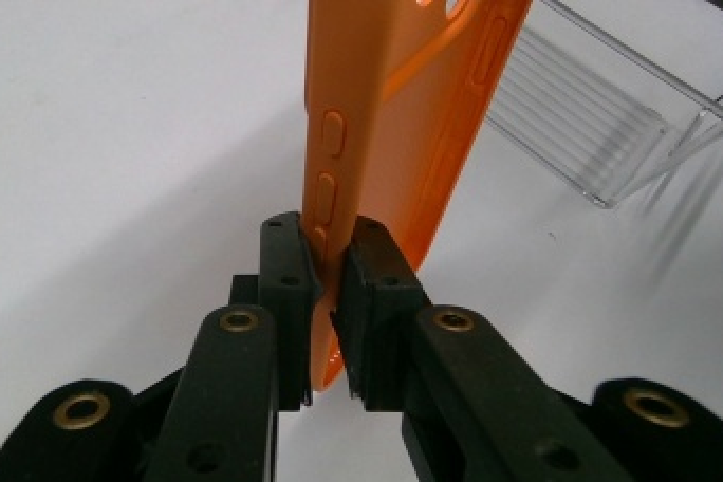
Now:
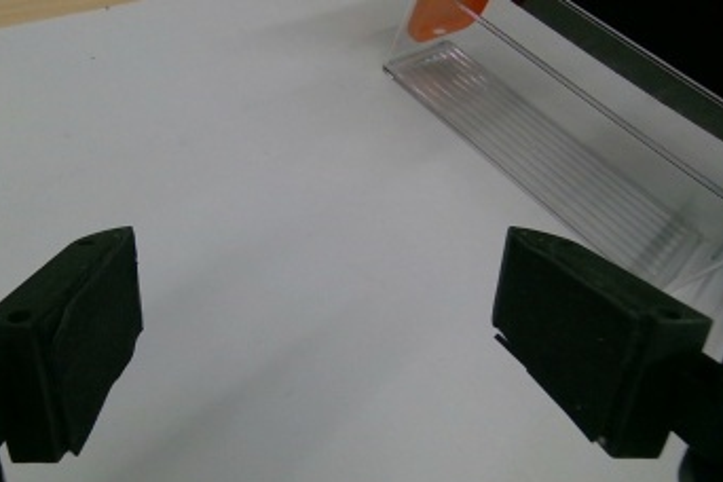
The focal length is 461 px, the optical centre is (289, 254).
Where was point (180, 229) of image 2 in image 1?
[44, 207]
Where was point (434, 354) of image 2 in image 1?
hidden
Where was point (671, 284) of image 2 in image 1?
[626, 188]
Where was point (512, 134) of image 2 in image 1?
hidden
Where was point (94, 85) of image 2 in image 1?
out of view
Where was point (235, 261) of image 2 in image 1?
[110, 235]
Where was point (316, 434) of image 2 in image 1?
hidden
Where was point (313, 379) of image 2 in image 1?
hidden
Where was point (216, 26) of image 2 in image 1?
out of view
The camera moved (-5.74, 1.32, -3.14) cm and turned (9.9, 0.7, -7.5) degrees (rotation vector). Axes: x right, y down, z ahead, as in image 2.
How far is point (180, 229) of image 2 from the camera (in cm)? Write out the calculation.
Match in image 1: (44, 207)
Lens distortion: small
Without the rotation = (44, 207) rotated by (-9.9, -0.7, 7.5) degrees = (42, 255)
Parallax in x = 42 - 180 = -138 px
Pixels from centre = 42 - 289 = -247 px
Depth = (focal length · move right - pixels from centre · move ahead) / parallax = (461 · (-5.74) - (-247) · (-3.14)) / (-138) = (-2646.14 - 775.58) / (-138) = -3421.72 / (-138) = 24.8 cm
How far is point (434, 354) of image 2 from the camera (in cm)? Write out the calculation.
Match in image 1: hidden, so can't triangulate
Depth by eye ≈ 23.4 cm
